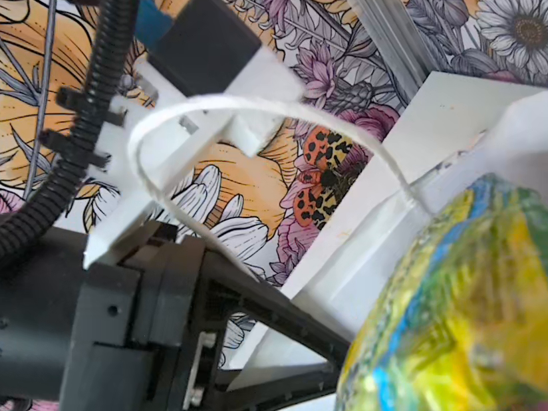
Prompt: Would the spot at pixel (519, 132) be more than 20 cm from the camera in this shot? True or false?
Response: false

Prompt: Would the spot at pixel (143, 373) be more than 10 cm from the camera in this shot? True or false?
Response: true

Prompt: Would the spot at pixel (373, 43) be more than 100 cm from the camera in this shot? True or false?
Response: false

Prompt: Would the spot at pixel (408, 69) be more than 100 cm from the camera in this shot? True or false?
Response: false

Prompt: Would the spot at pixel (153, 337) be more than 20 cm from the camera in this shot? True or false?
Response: false

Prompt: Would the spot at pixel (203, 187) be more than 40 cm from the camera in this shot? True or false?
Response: true

